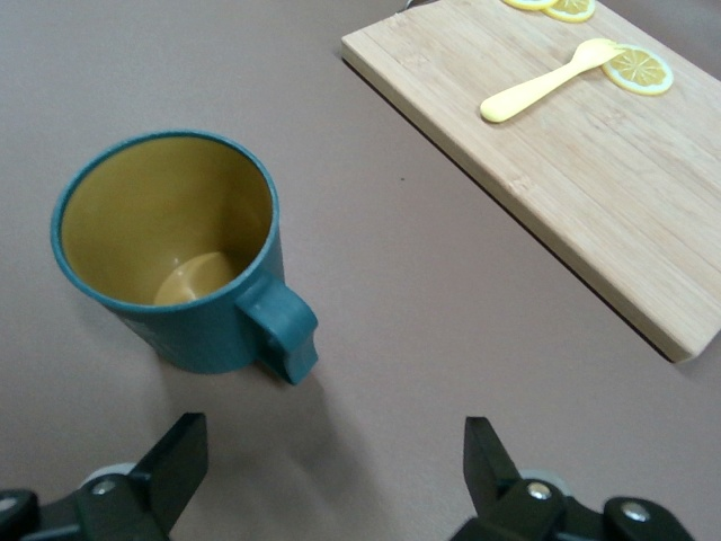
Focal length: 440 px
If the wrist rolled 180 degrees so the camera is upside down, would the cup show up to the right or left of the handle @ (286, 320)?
Right.
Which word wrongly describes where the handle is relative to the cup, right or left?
Left.
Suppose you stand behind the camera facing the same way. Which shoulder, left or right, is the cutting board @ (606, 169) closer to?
Right.
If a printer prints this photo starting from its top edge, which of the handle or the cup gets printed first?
The cup.
